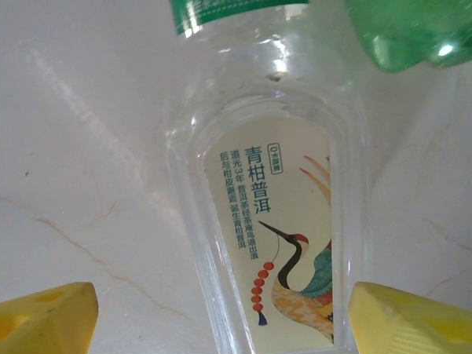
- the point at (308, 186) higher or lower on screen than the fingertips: Higher
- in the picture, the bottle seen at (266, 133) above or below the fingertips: Above
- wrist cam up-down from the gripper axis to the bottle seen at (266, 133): Up: 50 millimetres
